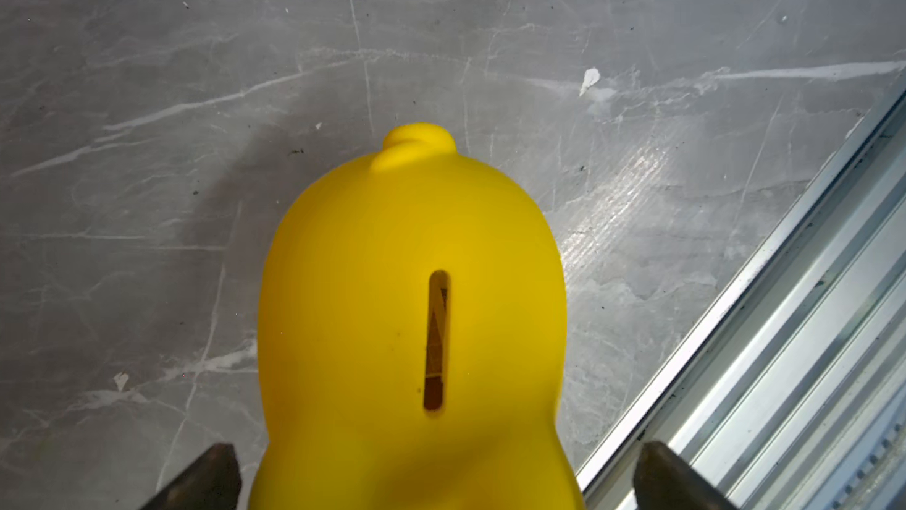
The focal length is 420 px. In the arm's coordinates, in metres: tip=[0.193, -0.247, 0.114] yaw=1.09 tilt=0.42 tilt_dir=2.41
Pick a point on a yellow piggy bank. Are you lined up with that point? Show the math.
Yellow piggy bank: at (410, 339)
Spot straight below the gripper: (439, 458)
Gap right in the picture ≈ -0.007 m
Gap up in the picture ≈ 0.027 m
Picture right, in the arm's axes = (cos(yaw), sin(yaw)) = (cos(1.09), sin(1.09)) = (0.462, 0.887)
Picture up, in the arm's axes = (-sin(yaw), cos(yaw)) = (-0.887, 0.462)
Move = gap right × picture right + gap up × picture up = -0.007 × (0.462, 0.887) + 0.027 × (-0.887, 0.462) = (-0.027, 0.006) m
New position = tip + move = (0.193, -0.247) + (-0.027, 0.006) = (0.166, -0.241) m
Length of the move = √((-0.027)² + 0.006²) = 0.028 m
Lined up (within 0.02 m)? 0.028 ≥ 0.02, so no
